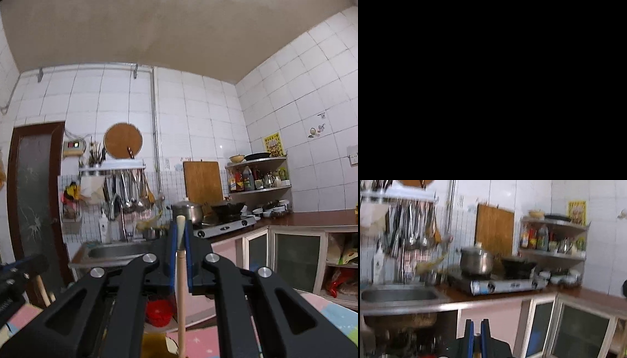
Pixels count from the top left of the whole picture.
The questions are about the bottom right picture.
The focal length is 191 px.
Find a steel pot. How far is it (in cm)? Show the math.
Position in the image: (477, 261)
Endpoints: (460, 262), (493, 262)
Size in the image = 493 - 460 = 33 px
Actual size ≈ 22.8 cm
Distance from the camera = focal length * actual size / size in the image = 191 * 22.8 / 33 = 132.0 cm
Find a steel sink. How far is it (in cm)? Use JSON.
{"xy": [398, 295], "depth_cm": 104.3}
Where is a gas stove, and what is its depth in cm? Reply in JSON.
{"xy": [501, 284], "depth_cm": 125.2}
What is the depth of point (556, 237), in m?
1.889
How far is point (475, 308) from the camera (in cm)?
113.8
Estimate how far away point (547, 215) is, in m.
1.806
